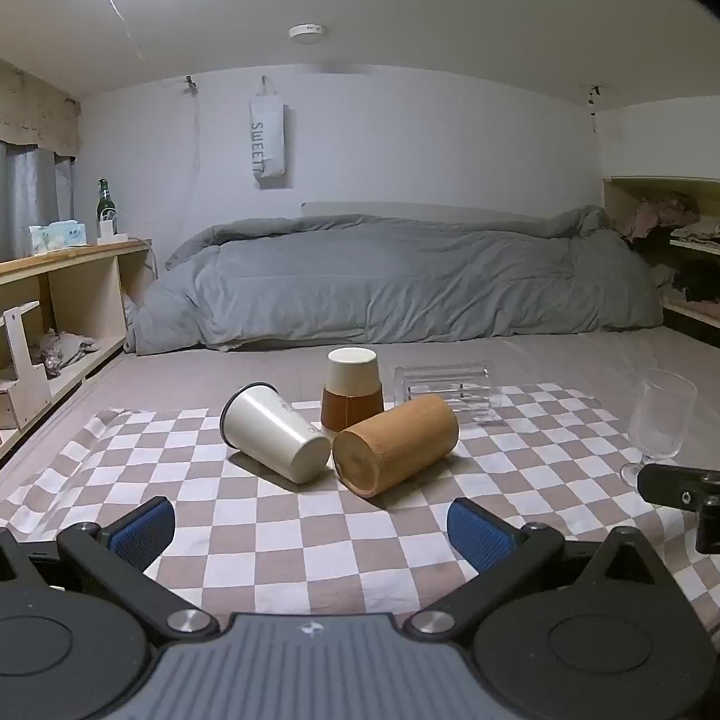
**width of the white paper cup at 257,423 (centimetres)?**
6.6

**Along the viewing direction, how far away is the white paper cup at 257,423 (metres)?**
0.426

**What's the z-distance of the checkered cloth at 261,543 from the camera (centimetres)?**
33.8

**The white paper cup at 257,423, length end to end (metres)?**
0.124

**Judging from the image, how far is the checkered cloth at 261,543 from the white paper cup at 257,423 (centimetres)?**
13.3

